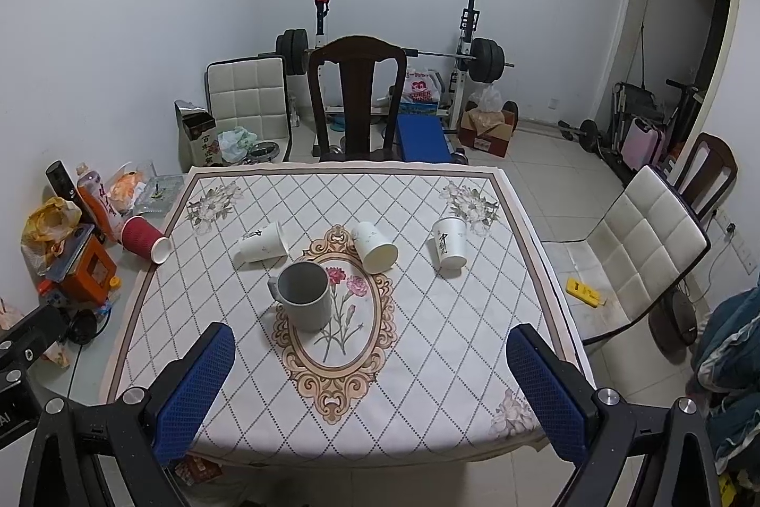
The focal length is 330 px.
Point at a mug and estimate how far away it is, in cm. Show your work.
Position in the image: (299, 287)
Opposite edges: (287, 266), (326, 324)
Apparent size = sqrt((326 - 287)**2 + (324 - 266)**2) = 70 px
Actual size ~ 11.5 cm
Distance from the camera = focal length * actual size / apparent size = 330 * 11.5 / 70 = 54.2 cm
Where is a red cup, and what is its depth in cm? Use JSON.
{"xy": [140, 236], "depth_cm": 58.5}
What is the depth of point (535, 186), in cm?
203.8
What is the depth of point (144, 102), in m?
0.88
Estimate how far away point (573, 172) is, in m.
2.22
